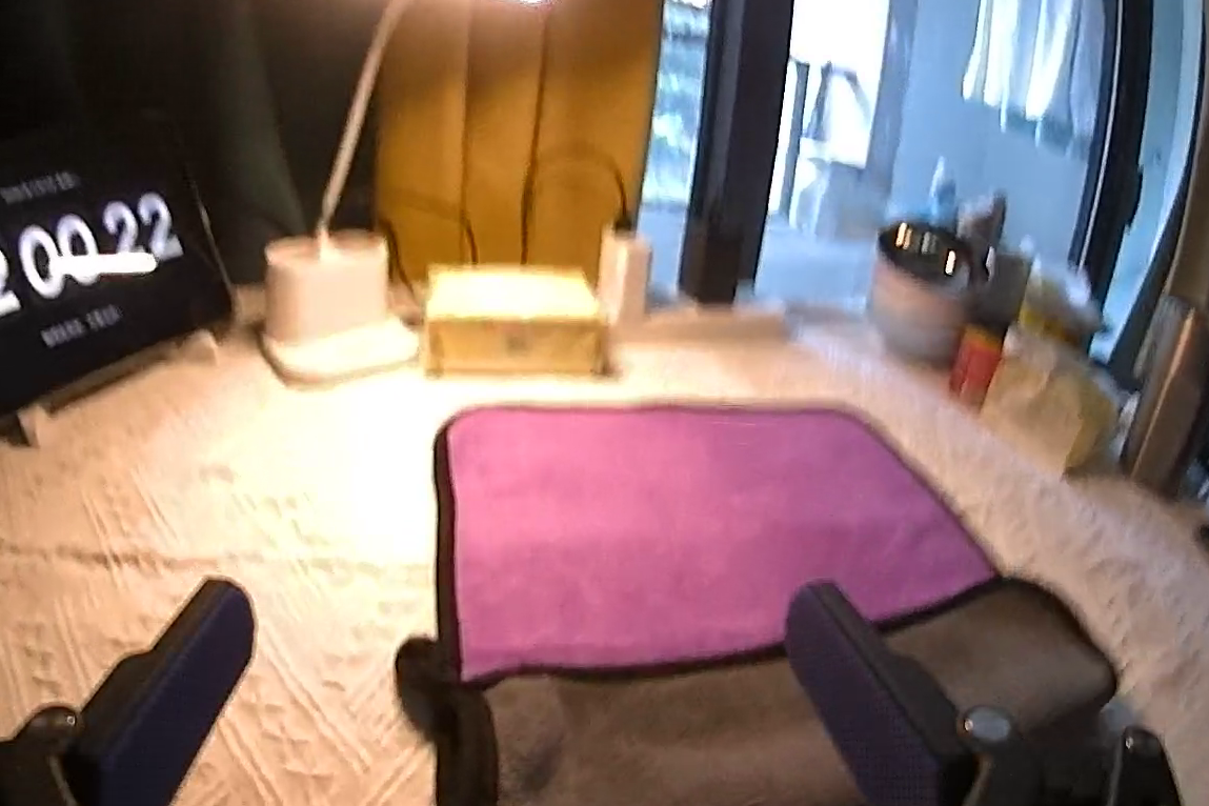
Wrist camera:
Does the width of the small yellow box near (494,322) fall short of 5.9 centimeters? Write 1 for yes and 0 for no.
0

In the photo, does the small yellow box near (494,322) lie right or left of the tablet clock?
right

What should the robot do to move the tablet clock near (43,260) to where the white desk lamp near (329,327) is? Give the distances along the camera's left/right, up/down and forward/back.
right 18.2 centimeters, then down 4.1 centimeters, then forward 10.7 centimeters

